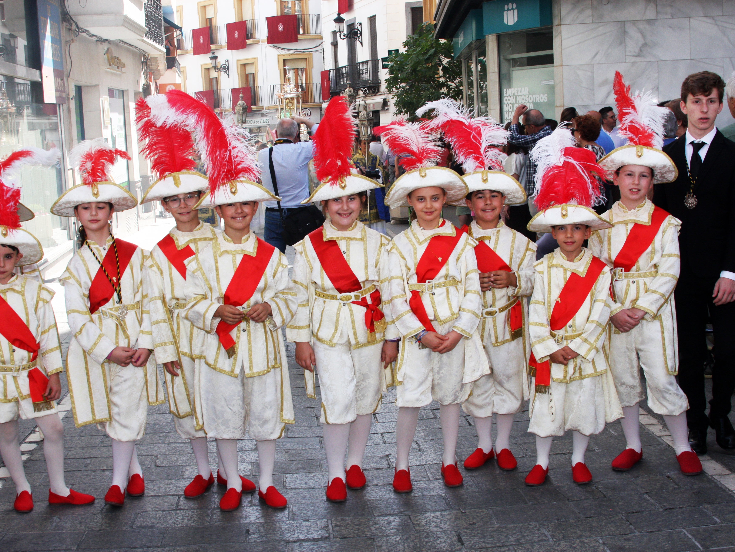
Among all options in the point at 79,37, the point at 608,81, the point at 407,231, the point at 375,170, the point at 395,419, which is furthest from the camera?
the point at 79,37

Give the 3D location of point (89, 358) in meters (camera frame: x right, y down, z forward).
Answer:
(-1.49, 0.44, 4.03)

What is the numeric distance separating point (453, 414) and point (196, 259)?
1.65 meters

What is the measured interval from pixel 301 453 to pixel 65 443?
161cm

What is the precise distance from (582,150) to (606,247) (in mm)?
581

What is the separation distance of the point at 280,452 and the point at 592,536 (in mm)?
2016

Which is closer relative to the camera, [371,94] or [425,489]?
[425,489]

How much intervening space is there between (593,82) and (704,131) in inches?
264

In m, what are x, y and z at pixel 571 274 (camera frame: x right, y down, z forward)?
(1.12, -0.01, 4.19)

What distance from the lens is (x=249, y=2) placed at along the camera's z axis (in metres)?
45.9

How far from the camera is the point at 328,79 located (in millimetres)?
41181

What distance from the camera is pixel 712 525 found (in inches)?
144

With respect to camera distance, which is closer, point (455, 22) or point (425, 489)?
point (425, 489)

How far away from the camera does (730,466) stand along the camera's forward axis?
4368 mm

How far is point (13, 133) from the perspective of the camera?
11452 mm

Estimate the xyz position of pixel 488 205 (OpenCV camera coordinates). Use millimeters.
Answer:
(699, -406, 4411)

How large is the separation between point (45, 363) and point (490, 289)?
249 centimetres

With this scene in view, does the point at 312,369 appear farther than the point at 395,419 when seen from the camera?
No

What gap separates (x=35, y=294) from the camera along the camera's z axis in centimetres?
402

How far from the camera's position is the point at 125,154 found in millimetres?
4430

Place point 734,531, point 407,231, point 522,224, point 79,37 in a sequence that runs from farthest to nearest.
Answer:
point 79,37, point 522,224, point 407,231, point 734,531

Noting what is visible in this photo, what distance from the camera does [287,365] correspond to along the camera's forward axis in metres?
4.14

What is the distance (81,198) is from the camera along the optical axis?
13.3 ft
